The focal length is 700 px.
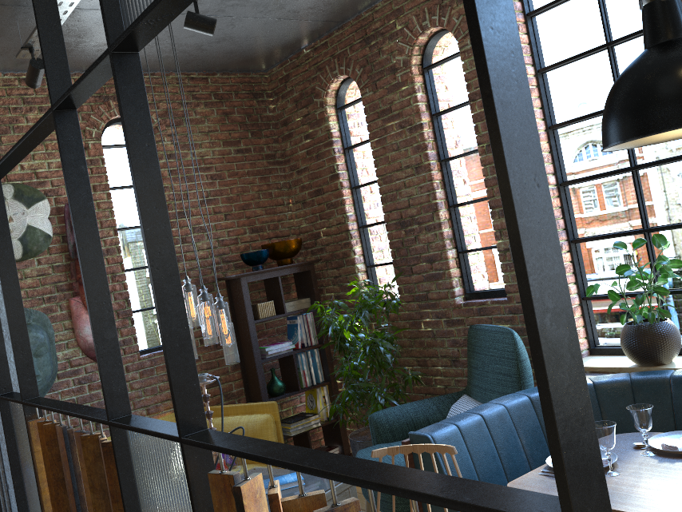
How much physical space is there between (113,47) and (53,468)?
1.21 meters

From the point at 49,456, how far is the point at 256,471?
7.96ft

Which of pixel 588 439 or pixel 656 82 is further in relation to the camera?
pixel 656 82

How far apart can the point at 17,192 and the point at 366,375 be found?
2.58 metres

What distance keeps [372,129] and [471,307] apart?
144 cm

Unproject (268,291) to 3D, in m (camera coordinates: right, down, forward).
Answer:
(-0.57, 0.28, 5.53)

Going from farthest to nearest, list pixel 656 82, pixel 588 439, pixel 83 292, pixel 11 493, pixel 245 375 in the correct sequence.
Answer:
pixel 245 375 → pixel 83 292 → pixel 11 493 → pixel 656 82 → pixel 588 439

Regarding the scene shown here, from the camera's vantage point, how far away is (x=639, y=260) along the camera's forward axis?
12.2ft

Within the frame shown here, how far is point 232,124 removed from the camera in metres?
5.68

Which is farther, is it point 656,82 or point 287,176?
point 287,176

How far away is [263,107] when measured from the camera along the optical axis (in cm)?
588

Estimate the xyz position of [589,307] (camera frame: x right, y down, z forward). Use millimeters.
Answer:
(1456, 300, 4306)

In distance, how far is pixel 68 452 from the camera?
1.75 m

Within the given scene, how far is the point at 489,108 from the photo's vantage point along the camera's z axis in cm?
59

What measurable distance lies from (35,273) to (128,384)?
102 cm

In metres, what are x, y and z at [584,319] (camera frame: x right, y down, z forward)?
(1.42, 0.37, 4.29)

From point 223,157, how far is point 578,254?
278cm

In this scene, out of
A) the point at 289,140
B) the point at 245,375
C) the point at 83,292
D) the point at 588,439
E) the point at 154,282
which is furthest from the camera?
the point at 289,140

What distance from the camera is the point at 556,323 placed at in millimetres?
600

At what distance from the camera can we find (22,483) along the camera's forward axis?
88.8 inches

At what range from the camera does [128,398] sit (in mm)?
1445

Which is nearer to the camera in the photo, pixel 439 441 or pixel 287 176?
pixel 439 441

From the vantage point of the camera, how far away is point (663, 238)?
12.5ft
